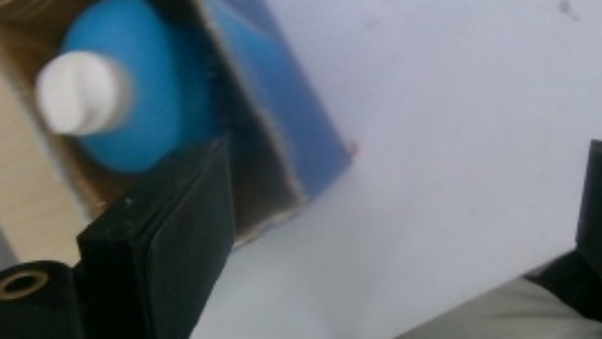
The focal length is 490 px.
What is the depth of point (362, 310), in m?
0.382
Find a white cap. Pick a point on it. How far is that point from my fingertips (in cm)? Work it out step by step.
Where the fingertips would meet: at (399, 165), depth ~ 11.4 cm
White cap: at (84, 90), depth ~ 18.2 cm
Ahead = object depth - fingertip depth = 18.2 - 11.4 = 6.8 cm
Right of the fingertips ~ -11.2 cm
Down from the fingertips ~ -2.3 cm
Straight-line distance = sqrt(ahead**2 + right**2 + down**2) = sqrt(6.8**2 + (-11.2)**2 + (-2.3)**2) = 13.3 cm
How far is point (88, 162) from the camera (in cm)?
23.0
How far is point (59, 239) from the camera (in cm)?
42.2
